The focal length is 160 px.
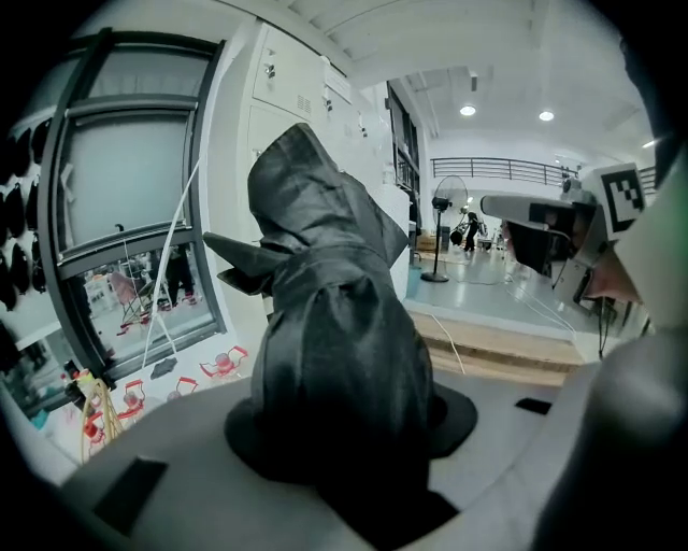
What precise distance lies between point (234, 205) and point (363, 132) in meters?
0.826

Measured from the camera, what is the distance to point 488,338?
1018 mm

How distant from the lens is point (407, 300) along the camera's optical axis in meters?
1.683

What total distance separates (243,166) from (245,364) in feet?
2.432

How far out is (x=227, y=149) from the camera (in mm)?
347

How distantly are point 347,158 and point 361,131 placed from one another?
266mm

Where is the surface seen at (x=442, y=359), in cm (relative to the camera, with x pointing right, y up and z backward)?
(67.4, -58.6, -96.4)

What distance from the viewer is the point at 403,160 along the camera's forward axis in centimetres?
351.4

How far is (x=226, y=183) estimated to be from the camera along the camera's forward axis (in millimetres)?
382

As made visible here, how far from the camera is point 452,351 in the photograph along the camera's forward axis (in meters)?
1.008

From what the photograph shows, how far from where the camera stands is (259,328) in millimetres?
478

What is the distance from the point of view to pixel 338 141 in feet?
1.996

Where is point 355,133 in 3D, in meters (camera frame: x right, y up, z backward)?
(0.049, 0.752, -0.693)

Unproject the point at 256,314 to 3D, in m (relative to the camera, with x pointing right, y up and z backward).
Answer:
(-0.281, -0.121, -0.465)

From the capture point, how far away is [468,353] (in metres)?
0.972
